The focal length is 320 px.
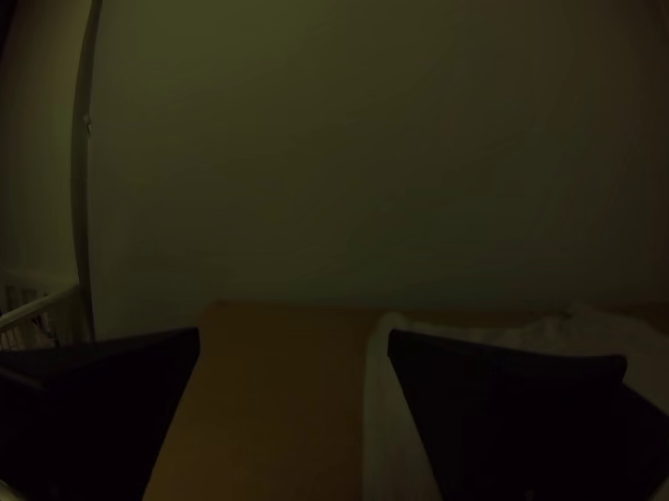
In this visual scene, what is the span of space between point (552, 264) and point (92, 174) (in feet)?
3.383

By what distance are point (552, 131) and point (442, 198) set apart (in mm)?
304

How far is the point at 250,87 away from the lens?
524 mm

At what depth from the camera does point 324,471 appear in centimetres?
20.2

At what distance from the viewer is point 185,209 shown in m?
0.571

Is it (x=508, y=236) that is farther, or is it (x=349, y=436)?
(x=508, y=236)

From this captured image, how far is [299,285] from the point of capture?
0.593 meters

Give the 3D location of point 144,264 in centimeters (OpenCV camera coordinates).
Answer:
(-39.9, 3.0, 59.6)

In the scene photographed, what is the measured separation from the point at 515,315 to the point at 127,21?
1.031 m

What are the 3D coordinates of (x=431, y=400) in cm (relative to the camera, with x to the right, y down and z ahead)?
(2.8, 4.1, 7.9)

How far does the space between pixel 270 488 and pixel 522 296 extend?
1.994 ft

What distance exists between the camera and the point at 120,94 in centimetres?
52.3

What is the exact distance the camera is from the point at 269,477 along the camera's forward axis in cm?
19.2

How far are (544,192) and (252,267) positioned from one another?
607 mm

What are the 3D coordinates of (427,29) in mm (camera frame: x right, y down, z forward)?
(195, -424, 493)

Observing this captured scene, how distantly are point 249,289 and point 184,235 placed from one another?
0.168 meters

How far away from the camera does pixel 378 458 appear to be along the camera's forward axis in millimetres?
213

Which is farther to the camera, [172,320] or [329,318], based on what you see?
[172,320]

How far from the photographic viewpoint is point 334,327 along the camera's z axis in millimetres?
464

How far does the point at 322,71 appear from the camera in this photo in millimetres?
518
